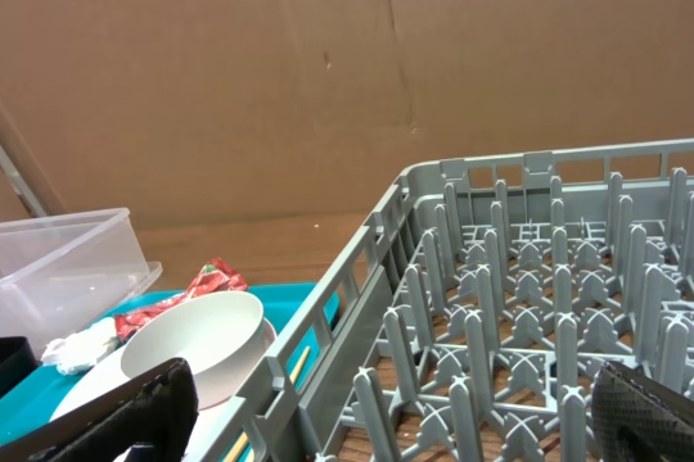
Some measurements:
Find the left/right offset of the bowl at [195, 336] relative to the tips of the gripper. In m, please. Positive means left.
0.193
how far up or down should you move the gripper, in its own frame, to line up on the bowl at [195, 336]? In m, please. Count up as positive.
-0.193
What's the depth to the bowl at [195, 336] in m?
0.405
